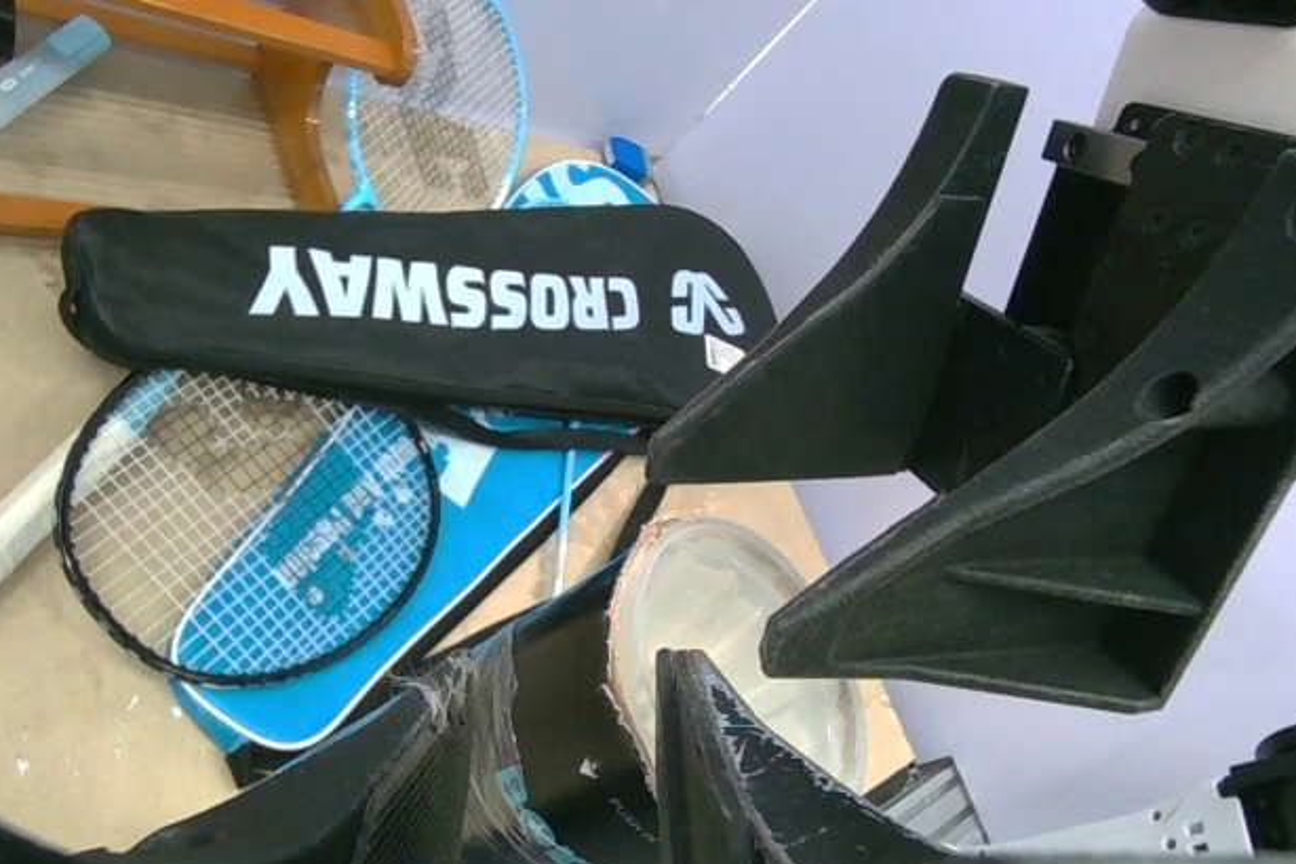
Side to side, the width of the black racket located at 249,494 is about 21 centimetres.
